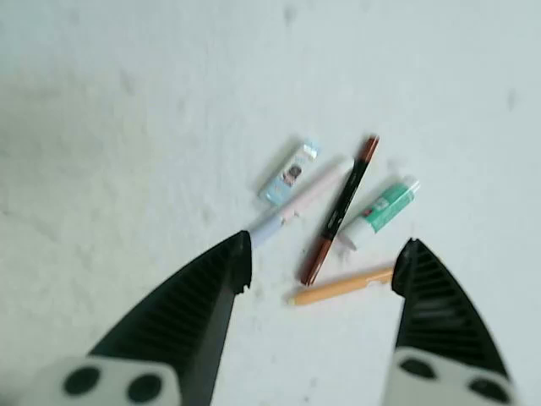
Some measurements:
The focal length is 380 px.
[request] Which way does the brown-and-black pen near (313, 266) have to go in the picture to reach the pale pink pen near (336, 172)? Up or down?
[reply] Up
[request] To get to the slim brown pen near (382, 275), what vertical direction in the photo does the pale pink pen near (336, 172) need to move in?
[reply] Down
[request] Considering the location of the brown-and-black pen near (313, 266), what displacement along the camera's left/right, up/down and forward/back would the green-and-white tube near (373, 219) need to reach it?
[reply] 5.1 cm to the left, then 3.7 cm down, then 0.9 cm back
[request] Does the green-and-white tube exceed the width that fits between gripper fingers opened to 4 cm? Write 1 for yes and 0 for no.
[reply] 0
